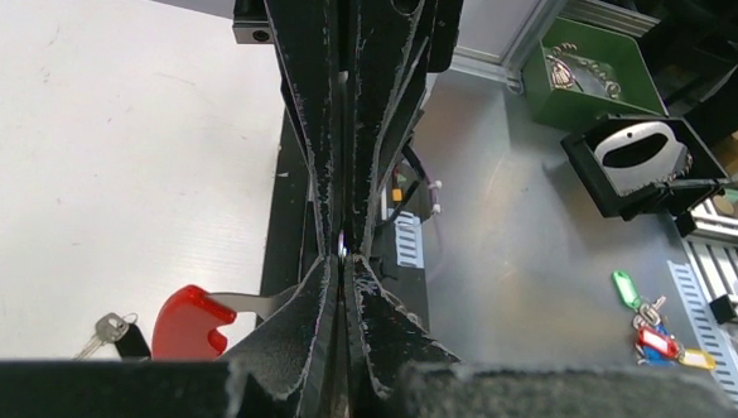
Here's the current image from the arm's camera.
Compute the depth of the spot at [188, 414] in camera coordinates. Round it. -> 3 cm
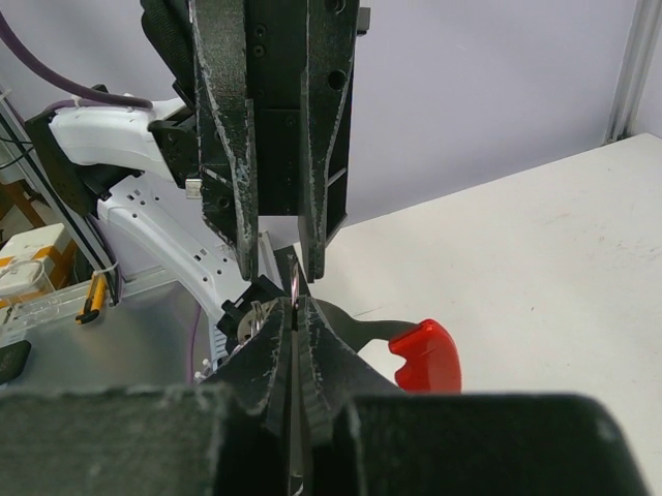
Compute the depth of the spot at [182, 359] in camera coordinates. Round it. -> 64 cm
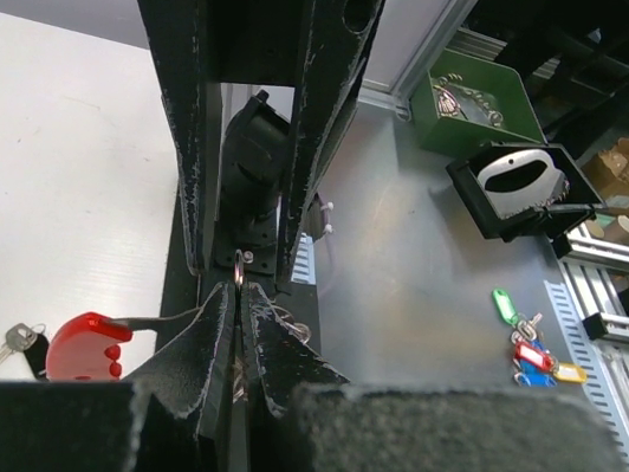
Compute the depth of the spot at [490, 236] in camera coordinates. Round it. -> 73 cm
